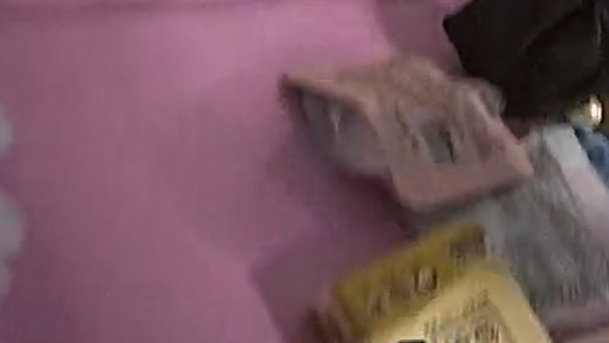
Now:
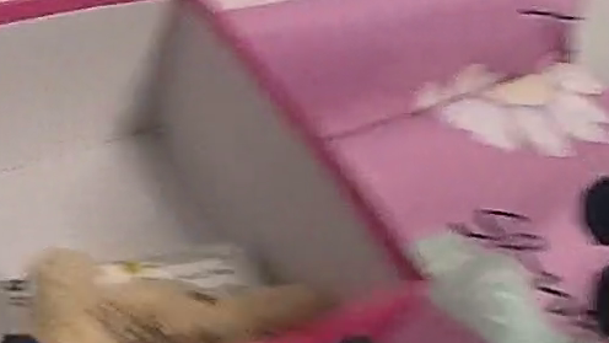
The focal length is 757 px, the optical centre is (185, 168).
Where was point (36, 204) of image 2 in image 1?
out of view
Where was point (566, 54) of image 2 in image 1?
out of view
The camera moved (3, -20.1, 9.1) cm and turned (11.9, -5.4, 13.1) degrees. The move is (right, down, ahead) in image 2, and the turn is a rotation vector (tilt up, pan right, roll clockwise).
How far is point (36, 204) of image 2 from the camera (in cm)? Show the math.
In image 1: out of view, so can't triangulate
Depth by eye ≈ 34.5 cm
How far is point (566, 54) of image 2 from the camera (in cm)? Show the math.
In image 1: out of view, so can't triangulate
Depth by eye ≈ 56.9 cm
